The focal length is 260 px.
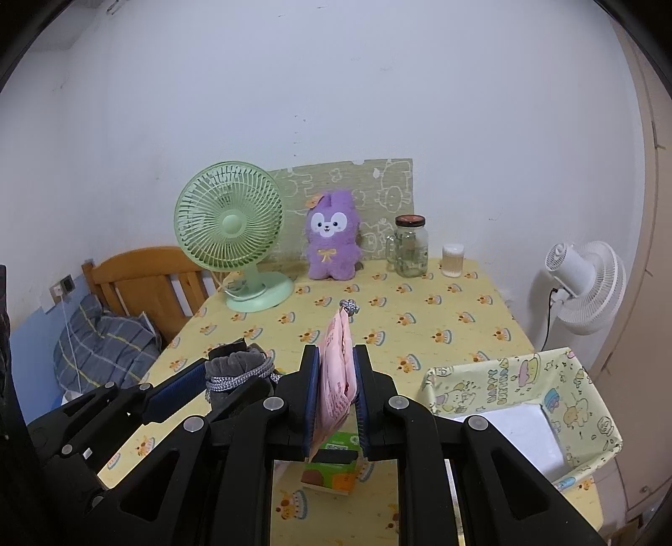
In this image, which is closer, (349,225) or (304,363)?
(304,363)

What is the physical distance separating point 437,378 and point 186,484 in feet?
0.783

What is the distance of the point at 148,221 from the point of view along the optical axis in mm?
741

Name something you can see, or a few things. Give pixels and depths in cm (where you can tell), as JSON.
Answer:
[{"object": "fabric bin", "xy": [588, 399]}, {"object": "pink packet", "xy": [336, 374], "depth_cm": 9.9}, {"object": "green carton", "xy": [332, 462], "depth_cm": 22.4}]

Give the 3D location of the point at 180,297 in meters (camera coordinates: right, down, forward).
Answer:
(-0.585, 0.037, 0.867)

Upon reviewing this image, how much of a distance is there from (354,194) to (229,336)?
18.12 inches

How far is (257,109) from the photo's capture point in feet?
1.805

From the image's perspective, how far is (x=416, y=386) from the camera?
13.00 inches

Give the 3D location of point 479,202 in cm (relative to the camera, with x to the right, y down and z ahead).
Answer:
(39.7, -23.3, 60.1)

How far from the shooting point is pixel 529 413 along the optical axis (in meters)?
0.231

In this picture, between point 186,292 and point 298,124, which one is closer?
point 298,124

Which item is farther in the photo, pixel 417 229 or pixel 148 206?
pixel 148 206

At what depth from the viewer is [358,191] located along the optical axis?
640mm

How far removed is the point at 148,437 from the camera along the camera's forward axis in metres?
0.264

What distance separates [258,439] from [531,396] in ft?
1.081

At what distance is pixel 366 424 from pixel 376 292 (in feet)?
1.658

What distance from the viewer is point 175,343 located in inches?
18.44

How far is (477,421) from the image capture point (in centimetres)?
6.4
